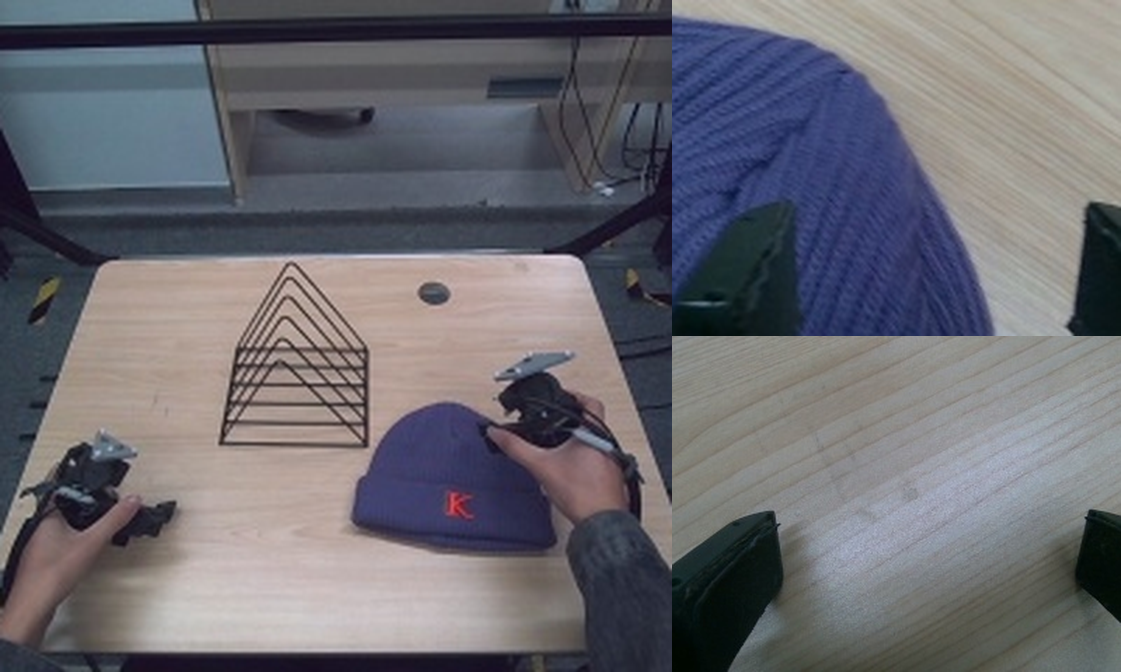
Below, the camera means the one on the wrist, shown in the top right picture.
depth at the surface at (930, 25):
20.2 centimetres
the surface at (676, 127) z distance from camera:
16.4 centimetres
depth to the surface at (901, 69):
19.4 centimetres
depth reading for the surface at (1108, 48):
20.9 centimetres
estimated depth of the surface at (1048, 171):
18.6 centimetres
depth to the surface at (970, 30):
20.4 centimetres
depth at the surface at (911, 22):
20.2 centimetres
